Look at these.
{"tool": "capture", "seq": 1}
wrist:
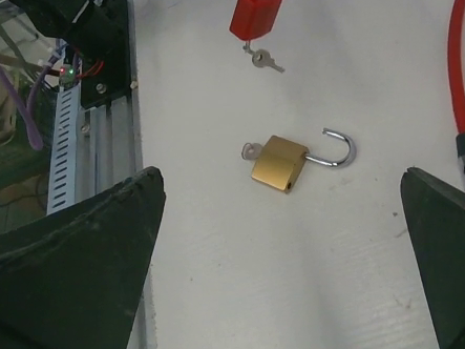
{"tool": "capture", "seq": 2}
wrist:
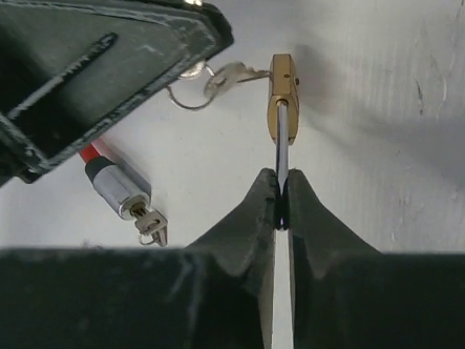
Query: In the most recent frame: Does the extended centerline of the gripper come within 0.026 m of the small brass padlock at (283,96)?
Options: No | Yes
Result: Yes
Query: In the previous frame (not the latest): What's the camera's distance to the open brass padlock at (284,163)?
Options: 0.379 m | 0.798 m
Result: 0.379 m
